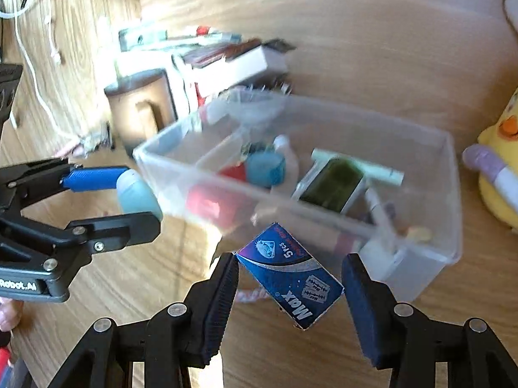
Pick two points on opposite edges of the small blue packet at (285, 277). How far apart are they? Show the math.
Physical span: about 2.6 cm
Opposite edges: (269, 293), (310, 255)
Span in pixels = sqrt((310 - 269)^2 + (293 - 255)^2) = 56 px
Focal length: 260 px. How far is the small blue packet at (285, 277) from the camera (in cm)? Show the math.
Depth = focal length * physical span / span in pixels = 260 * 2.6 / 56 = 12.1 cm
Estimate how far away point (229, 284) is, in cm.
10.1
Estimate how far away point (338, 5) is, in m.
0.28
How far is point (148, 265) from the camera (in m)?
0.20
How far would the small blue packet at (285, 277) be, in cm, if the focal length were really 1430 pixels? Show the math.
Depth = focal length * physical span / span in pixels = 1430 * 2.6 / 56 = 66.4 cm
